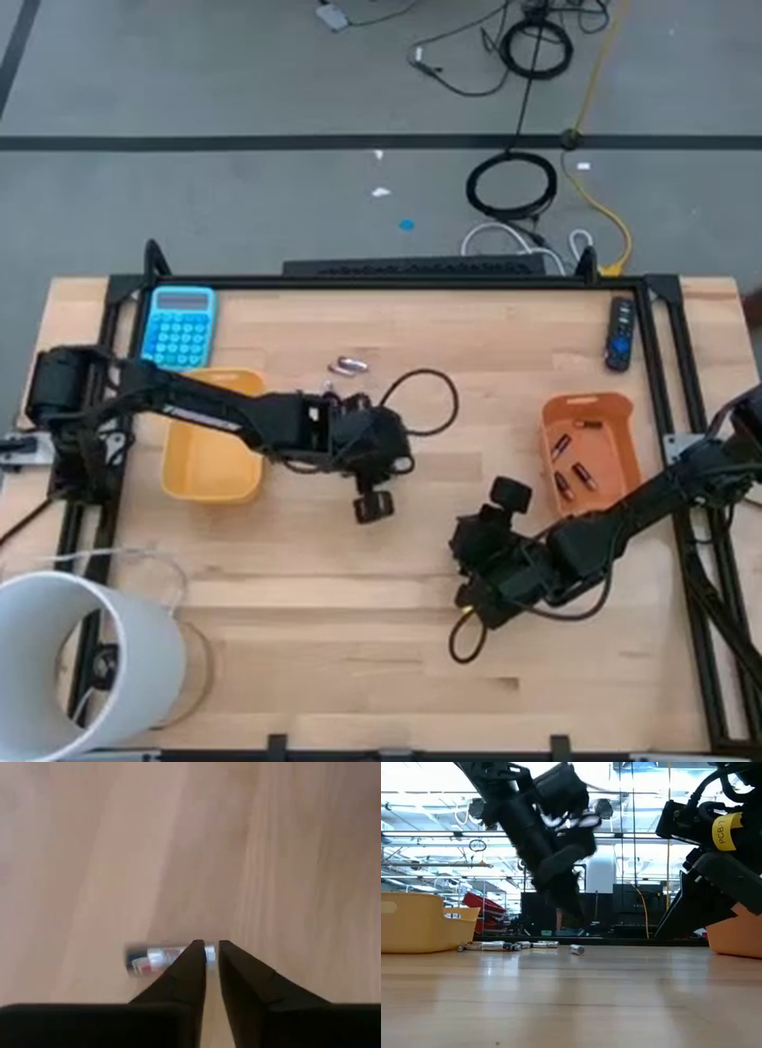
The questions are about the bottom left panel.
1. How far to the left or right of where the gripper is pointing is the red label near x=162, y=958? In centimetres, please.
2.8 cm left
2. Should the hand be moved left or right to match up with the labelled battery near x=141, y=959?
Left
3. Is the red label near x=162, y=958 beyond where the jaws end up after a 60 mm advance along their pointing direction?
No
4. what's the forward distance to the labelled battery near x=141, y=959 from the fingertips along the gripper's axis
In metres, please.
0.038 m
